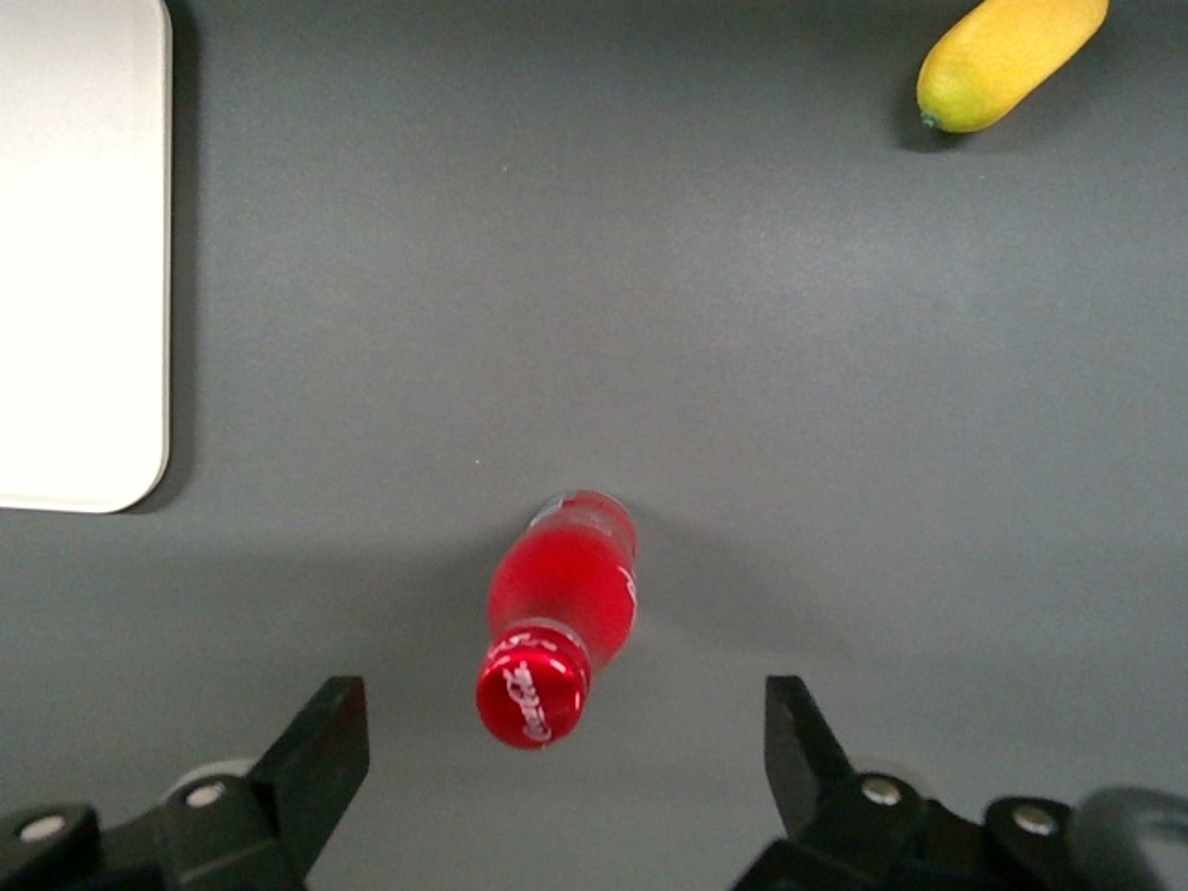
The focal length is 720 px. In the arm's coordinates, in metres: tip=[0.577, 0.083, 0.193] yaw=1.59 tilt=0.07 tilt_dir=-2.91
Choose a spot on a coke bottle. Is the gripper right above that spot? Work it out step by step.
Coke bottle: pixel (559, 622)
Spot straight below the gripper: (563, 665)
Gap right in the picture ≈ -0.002 m
Gap up in the picture ≈ 0.004 m
Picture right, in the arm's axes = (cos(yaw), sin(yaw)) = (cos(1.59), sin(1.59)) = (-0.019, 1.000)
Picture up, in the arm's axes = (-sin(yaw), cos(yaw)) = (-1.000, -0.019)
Move = gap right × picture right + gap up × picture up = -0.002 × (-0.019, 1.000) + 0.004 × (-1.000, -0.019) = (-0.004, -0.002) m
New position = tip + move = (0.577, 0.083) + (-0.004, -0.002) = (0.573, 0.081) m
Length of the move = √((-0.004)² + (-0.002)²) = 0.004 m
Lined up (within 0.02 m)? 0.004 < 0.02, so yes
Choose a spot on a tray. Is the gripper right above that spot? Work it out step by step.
Tray: pixel (75, 260)
Spot straight below the gripper: (563, 665)
Gap right in the picture ≈ -0.253 m
Gap up in the picture ≈ 0.137 m
Picture right, in the arm's axes = (cos(yaw), sin(yaw)) = (cos(1.59), sin(1.59)) = (-0.019, 1.000)
Picture up, in the arm's axes = (-sin(yaw), cos(yaw)) = (-1.000, -0.019)
Move = gap right × picture right + gap up × picture up = -0.253 × (-0.019, 1.000) + 0.137 × (-1.000, -0.019) = (-0.132, -0.256) m
New position = tip + move = (0.577, 0.083) + (-0.132, -0.256) = (0.445, -0.173) m
Length of the move = √((-0.132)² + (-0.256)²) = 0.288 m
Lined up (within 0.02 m)? 0.288 ≥ 0.02, so no
